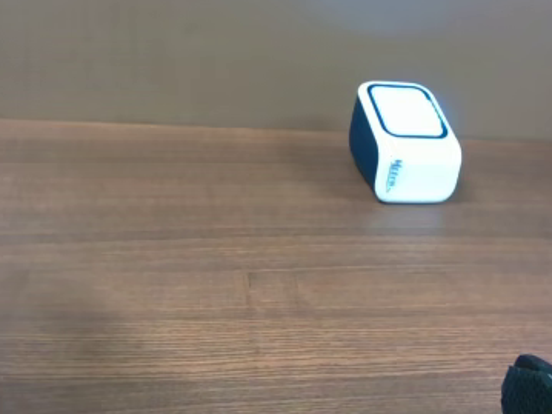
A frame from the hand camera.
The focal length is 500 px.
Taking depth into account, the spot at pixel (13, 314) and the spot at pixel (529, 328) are 0.368 m apart.
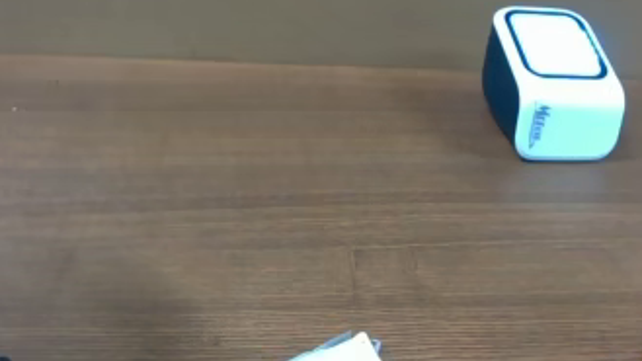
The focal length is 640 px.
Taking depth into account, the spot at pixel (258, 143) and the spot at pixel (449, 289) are 0.199 m apart.
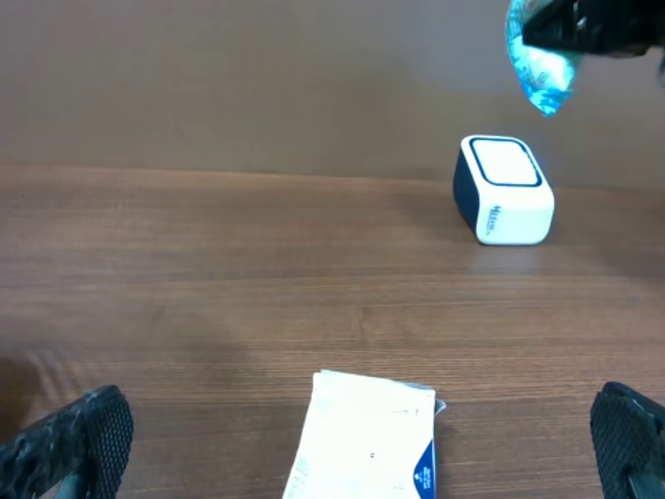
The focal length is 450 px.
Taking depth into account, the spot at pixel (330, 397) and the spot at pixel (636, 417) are 0.210 m apart.
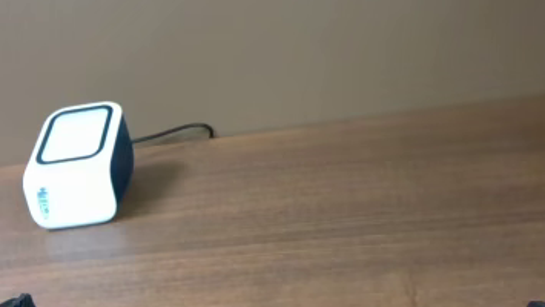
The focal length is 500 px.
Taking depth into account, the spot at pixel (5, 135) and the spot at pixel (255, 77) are 0.344 m apart.
